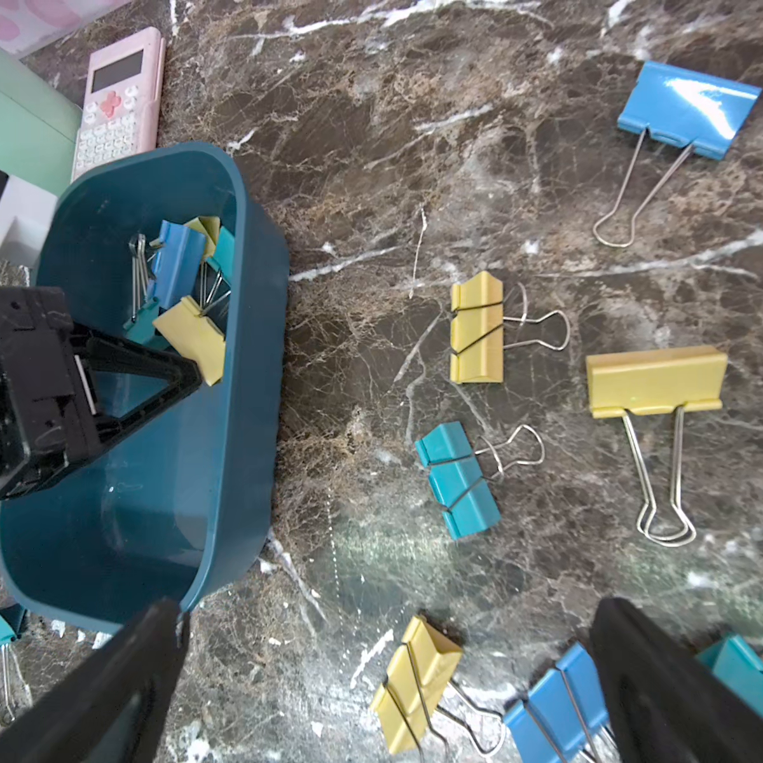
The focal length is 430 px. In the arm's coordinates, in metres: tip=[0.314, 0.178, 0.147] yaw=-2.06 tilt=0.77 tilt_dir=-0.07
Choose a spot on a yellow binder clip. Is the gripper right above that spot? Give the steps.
Yellow binder clip: at (646, 383)
Spot straight below the gripper: (479, 548)
Gap right in the image ~ 0.078 m
Gap up in the image ~ 0.071 m
Image right, in the arm's axes = (cos(yaw), sin(yaw)) = (cos(-2.06), sin(-2.06)) = (-0.470, -0.883)
Image up, in the arm's axes = (-sin(yaw), cos(yaw)) = (0.883, -0.470)
Move = gap right * image right + gap up * image up = 0.078 * (-0.470, -0.883) + 0.071 * (0.883, -0.470) = (0.026, -0.102) m
New position = tip + move = (0.314, 0.178) + (0.026, -0.102) = (0.340, 0.076) m
Length of the move = sqrt(0.026**2 + (-0.102)**2) = 0.105 m
Lined up (within 0.02 m)? 0.105 >= 0.02, so no
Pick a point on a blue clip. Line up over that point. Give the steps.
Blue clip: at (561, 713)
Spot straight below the gripper: (479, 548)
Gap right in the image ~ 0.033 m
Gap up in the image ~ -0.060 m
Image right, in the arm's axes = (cos(yaw), sin(yaw)) = (cos(-2.06), sin(-2.06)) = (-0.470, -0.883)
Image up, in the arm's axes = (-sin(yaw), cos(yaw)) = (0.883, -0.470)
Move = gap right * image right + gap up * image up = 0.033 * (-0.470, -0.883) + (-0.060) * (0.883, -0.470) = (-0.068, -0.001) m
New position = tip + move = (0.314, 0.178) + (-0.068, -0.001) = (0.246, 0.177) m
Length of the move = sqrt((-0.068)**2 + (-0.001)**2) = 0.068 m
Already lined up (within 0.02 m)? 0.068 >= 0.02, so no
